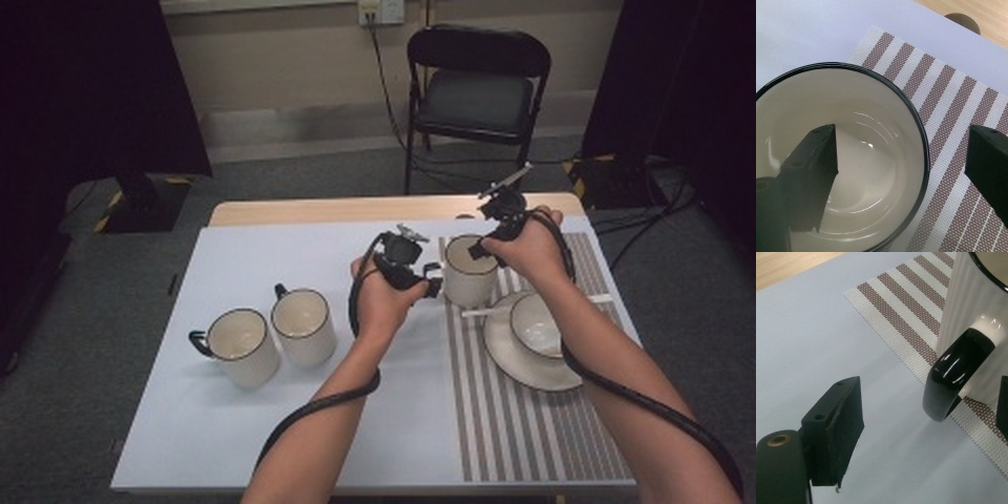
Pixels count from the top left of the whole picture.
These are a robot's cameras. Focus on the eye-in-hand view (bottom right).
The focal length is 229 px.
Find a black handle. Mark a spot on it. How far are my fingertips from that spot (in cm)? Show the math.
Where the fingertips would meet: pixel (927, 393), depth: about 11.4 cm
Black handle: pixel (955, 375), depth: about 8.5 cm
Ahead = object depth - fingertip depth = 8.5 - 11.4 = -2.9 cm
Right of the fingertips: about 0.8 cm
Down from the fingertips: about -0.9 cm
Straight-line distance = sqrt(ahead^2 + right^2 + down^2) = sqrt((-2.9)^2 + 0.8^2 + (-0.9)^2) = 3.1 cm
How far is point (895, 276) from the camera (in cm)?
22.3
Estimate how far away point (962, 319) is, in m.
0.110
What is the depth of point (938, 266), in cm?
23.2
